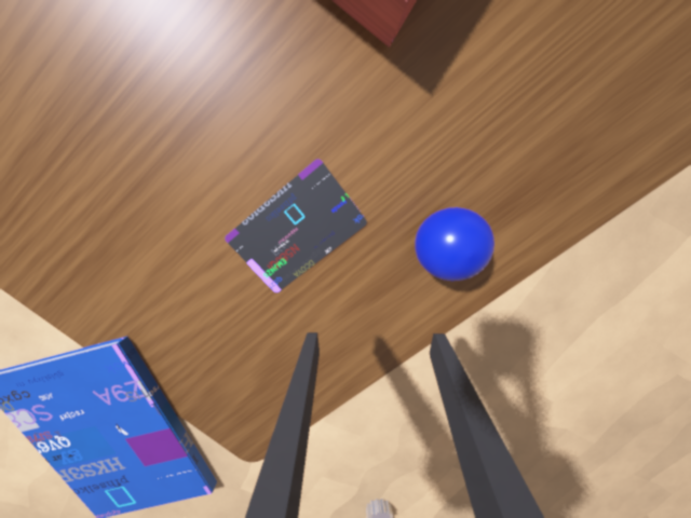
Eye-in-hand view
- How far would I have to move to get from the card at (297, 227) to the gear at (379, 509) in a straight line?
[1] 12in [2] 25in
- [1]
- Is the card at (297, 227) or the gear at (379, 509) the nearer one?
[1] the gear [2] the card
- [2]
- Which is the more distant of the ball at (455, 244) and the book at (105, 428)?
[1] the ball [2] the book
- [2]
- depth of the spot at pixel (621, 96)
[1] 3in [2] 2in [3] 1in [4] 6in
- [4]
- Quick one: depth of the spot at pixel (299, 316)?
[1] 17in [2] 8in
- [2]
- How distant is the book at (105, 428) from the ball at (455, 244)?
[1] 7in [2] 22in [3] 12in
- [3]
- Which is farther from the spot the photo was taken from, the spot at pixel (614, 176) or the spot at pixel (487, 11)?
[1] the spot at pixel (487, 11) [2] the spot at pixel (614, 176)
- [2]
